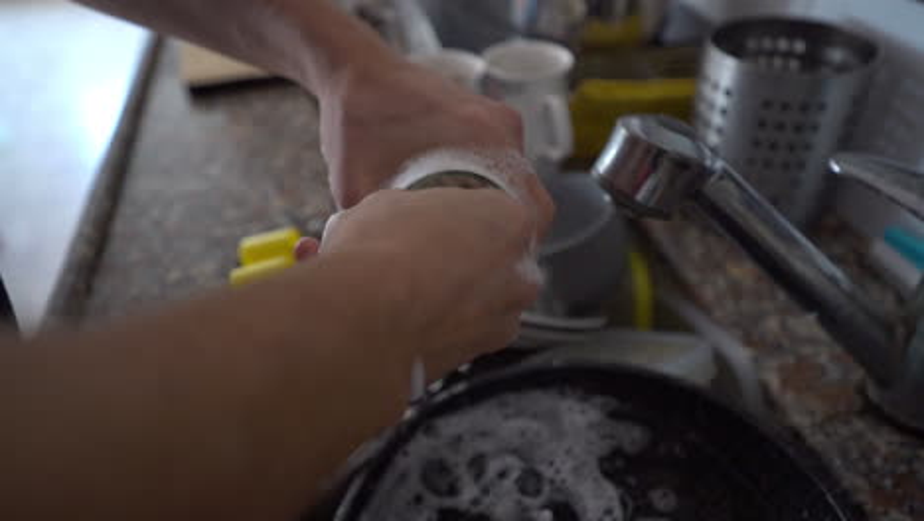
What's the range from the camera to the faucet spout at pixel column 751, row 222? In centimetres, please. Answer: 48.3
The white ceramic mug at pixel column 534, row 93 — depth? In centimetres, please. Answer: 68.8
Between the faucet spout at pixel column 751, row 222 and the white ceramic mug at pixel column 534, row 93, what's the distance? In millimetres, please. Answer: 250
